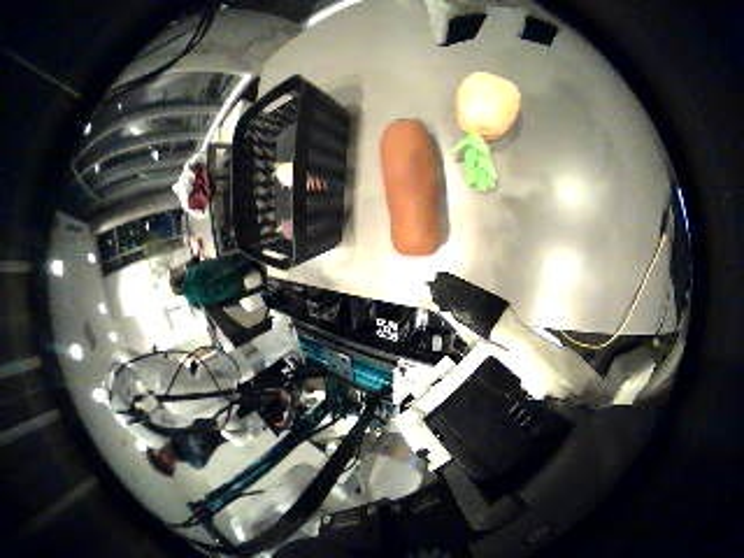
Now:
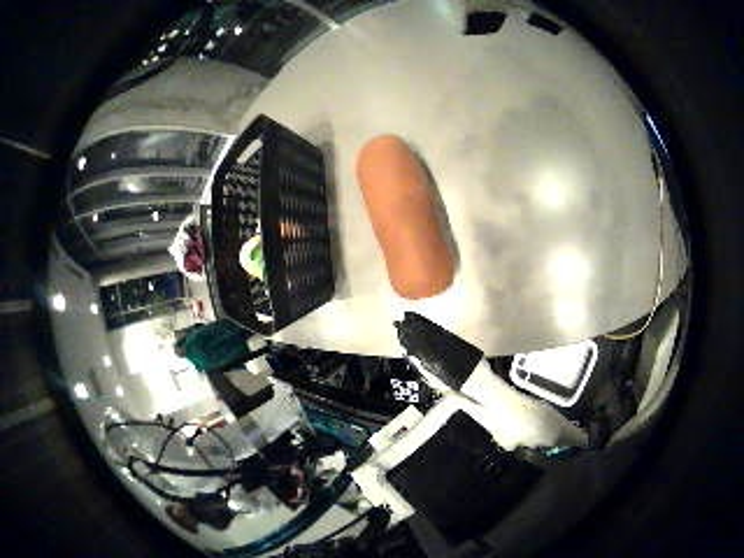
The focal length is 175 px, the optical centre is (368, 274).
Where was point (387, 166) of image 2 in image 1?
[406, 149]
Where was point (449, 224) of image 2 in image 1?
[447, 202]
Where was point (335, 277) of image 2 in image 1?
[344, 229]
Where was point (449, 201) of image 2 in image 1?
[451, 183]
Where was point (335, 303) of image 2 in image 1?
[340, 250]
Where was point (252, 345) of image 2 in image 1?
[248, 283]
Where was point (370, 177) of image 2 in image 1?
[391, 155]
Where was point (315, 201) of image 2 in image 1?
[337, 161]
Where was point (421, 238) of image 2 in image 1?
[421, 212]
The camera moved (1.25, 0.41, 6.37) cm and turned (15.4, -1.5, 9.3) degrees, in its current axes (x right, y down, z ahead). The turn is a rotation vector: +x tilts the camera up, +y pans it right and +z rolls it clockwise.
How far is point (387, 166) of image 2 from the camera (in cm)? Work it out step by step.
In image 1: (406, 149)
Lens distortion: too large to triangulate
Depth ≈ 17.4 cm
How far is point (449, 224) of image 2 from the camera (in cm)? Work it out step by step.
In image 1: (447, 202)
Lens distortion: too large to triangulate
Depth ≈ 21.8 cm
